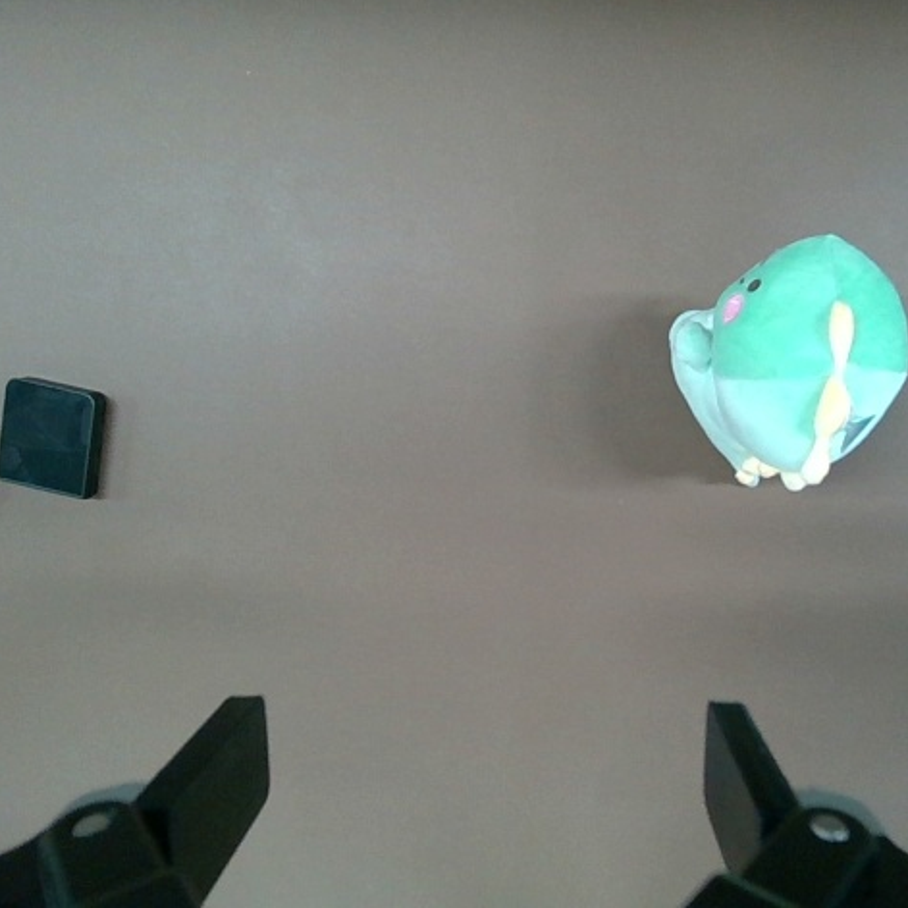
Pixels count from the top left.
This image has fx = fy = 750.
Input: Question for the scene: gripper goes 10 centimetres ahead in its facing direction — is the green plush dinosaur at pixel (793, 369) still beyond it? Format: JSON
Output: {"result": true}
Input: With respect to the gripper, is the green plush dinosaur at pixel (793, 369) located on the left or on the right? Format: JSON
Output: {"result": "right"}
